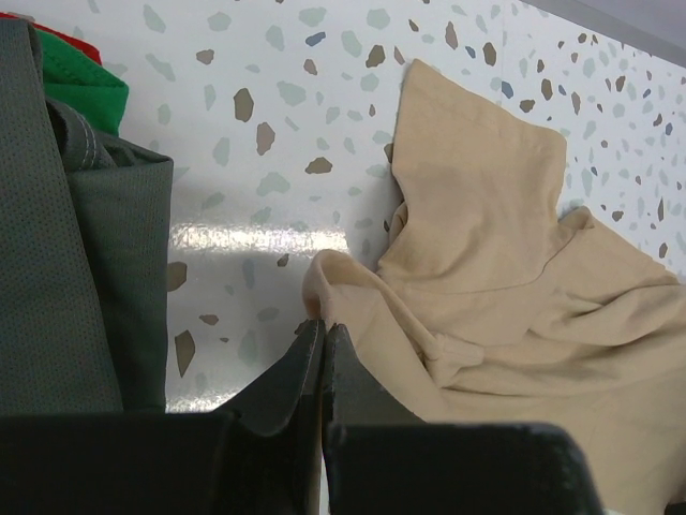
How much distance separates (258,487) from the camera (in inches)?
1.92

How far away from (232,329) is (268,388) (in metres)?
0.181

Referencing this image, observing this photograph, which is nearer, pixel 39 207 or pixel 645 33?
pixel 39 207

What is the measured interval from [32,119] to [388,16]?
259 millimetres

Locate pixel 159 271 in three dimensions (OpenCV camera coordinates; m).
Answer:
(-0.070, 0.004, 0.153)

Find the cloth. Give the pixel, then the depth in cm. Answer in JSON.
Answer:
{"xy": [482, 279], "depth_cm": 31.0}

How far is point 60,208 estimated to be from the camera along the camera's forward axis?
121mm

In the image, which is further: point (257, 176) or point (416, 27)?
point (416, 27)

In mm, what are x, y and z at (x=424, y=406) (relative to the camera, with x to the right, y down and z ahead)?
(49, 96, 275)

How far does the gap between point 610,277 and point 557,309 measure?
3.28 inches

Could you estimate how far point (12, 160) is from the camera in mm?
115

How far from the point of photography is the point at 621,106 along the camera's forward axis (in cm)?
42.2

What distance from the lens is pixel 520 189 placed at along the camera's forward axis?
0.355 meters

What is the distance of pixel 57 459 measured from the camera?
31 mm

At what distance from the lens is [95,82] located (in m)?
0.158

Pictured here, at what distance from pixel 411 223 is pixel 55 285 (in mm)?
209

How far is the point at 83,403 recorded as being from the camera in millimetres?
128

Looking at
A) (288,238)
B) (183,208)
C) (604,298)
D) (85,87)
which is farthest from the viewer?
(604,298)
